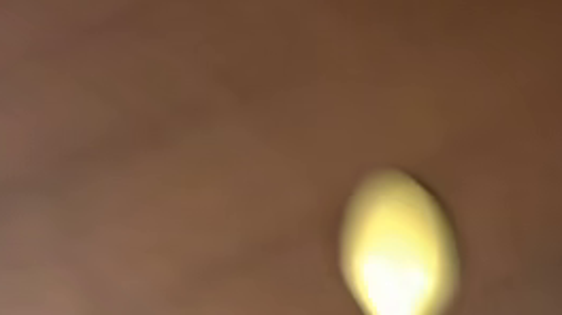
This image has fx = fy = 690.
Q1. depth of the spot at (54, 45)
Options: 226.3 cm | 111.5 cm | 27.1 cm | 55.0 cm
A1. 27.1 cm

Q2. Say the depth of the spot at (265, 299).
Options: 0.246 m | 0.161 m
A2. 0.246 m

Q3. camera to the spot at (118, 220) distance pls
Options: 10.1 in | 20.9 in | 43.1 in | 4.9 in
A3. 10.1 in

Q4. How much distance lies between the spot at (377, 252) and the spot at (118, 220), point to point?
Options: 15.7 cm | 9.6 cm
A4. 9.6 cm

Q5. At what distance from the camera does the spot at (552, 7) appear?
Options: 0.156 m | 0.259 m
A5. 0.259 m

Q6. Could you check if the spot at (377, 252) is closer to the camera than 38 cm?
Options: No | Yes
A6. Yes

